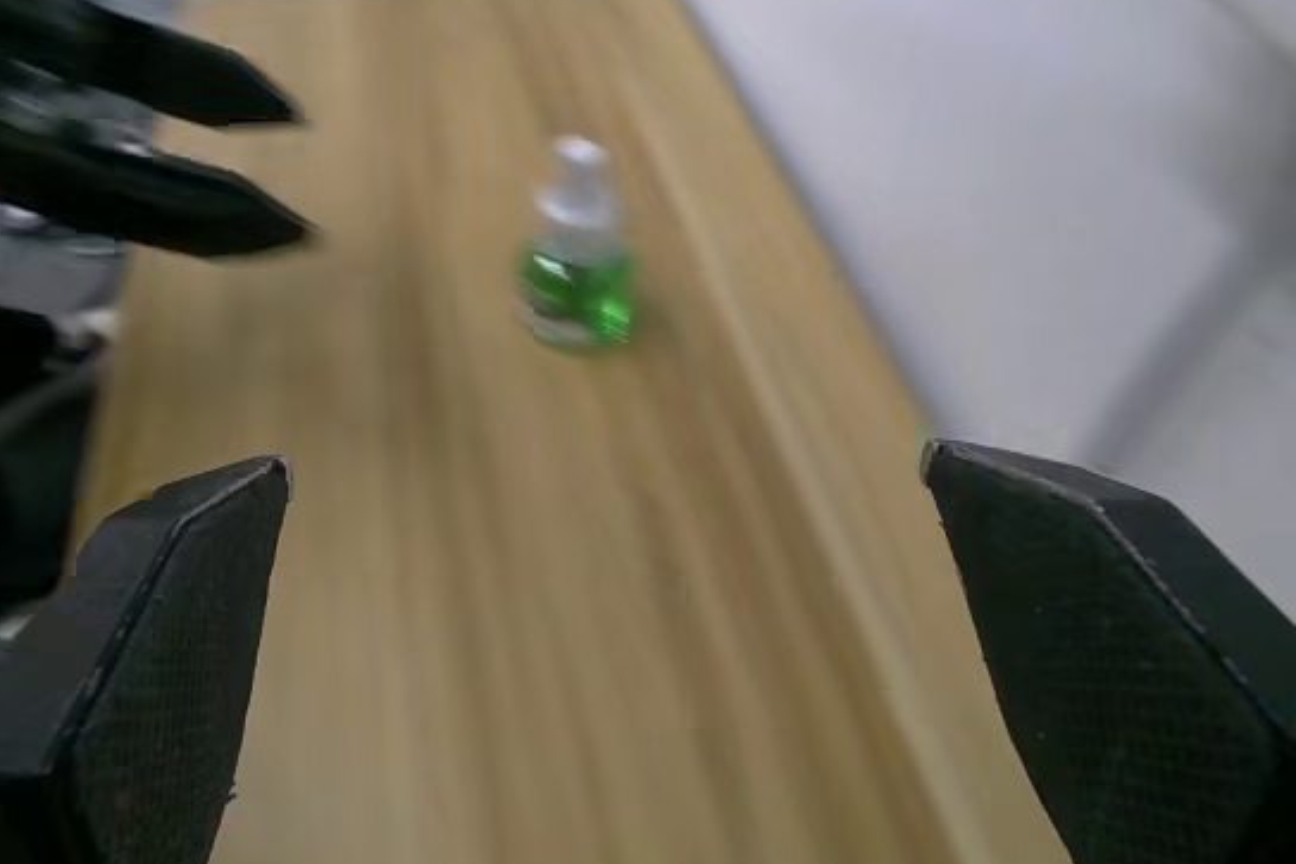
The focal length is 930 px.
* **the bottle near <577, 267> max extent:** 74 mm
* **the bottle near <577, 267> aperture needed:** 33 mm
